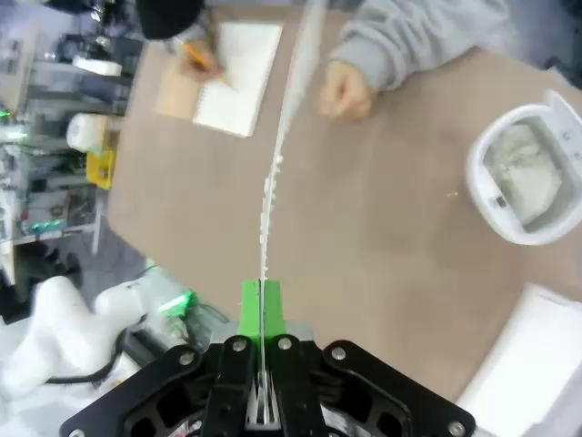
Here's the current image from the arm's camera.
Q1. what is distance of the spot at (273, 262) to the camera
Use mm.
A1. 582 millimeters.

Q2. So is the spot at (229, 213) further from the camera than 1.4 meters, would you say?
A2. No.

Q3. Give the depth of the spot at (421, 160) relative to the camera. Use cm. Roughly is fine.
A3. 44 centimeters.

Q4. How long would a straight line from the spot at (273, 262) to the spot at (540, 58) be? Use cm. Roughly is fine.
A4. 131 centimeters.

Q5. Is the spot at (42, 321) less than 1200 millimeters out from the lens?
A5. Yes.

